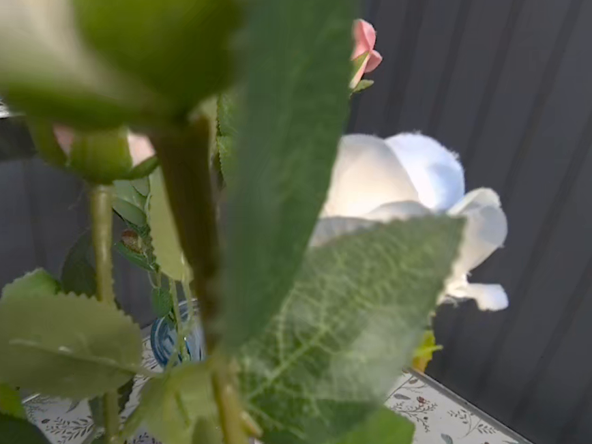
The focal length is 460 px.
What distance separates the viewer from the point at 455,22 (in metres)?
0.600

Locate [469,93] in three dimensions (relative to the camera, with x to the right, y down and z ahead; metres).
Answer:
(0.210, -0.146, 0.608)

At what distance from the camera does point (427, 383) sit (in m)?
0.667

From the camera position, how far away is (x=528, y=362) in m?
0.637

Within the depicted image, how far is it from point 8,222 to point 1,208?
1.8 centimetres

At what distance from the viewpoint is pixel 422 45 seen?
63.1 centimetres

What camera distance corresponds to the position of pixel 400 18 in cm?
64.1

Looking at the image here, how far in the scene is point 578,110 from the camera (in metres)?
0.541

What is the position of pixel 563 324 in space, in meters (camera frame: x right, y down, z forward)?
(0.328, 0.122, 0.599)

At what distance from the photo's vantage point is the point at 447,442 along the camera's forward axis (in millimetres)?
578

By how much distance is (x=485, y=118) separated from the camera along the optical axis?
603 millimetres

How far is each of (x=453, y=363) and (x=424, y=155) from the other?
0.645 meters

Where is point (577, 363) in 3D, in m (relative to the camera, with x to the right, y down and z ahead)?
(0.347, 0.167, 0.599)

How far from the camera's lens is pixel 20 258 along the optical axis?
50.4 cm

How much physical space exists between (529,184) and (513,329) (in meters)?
0.184

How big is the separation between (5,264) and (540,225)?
634mm
